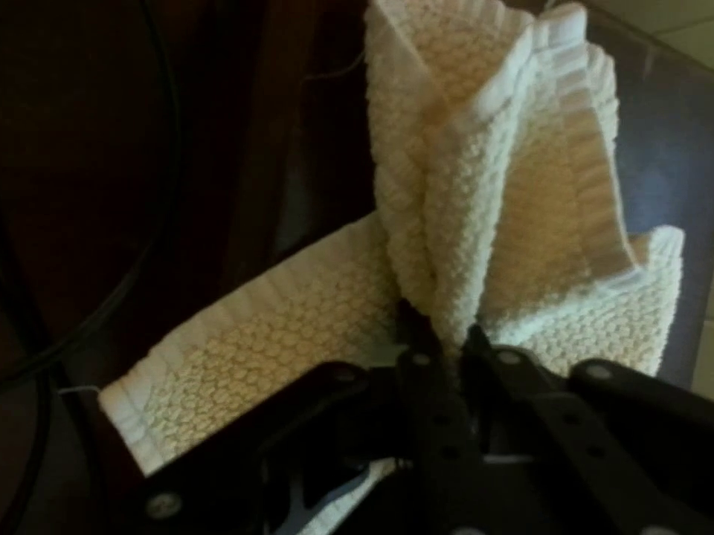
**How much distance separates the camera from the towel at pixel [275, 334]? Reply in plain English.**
It's 15.0 centimetres away.

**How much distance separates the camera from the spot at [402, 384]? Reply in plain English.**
It's 11.5 centimetres away.

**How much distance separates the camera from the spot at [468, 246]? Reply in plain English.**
It's 13.7 centimetres away.

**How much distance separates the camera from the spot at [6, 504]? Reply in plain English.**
It's 23.8 centimetres away.

